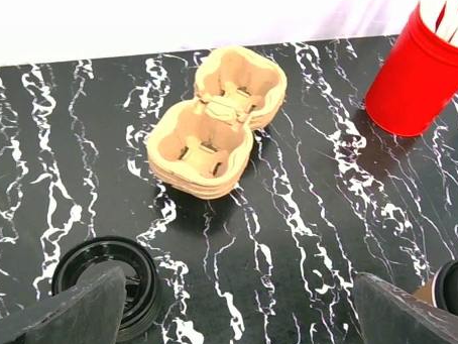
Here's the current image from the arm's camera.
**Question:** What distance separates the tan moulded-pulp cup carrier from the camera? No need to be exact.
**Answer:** ~48 cm.

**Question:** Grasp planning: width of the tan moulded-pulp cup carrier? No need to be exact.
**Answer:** ~9 cm.

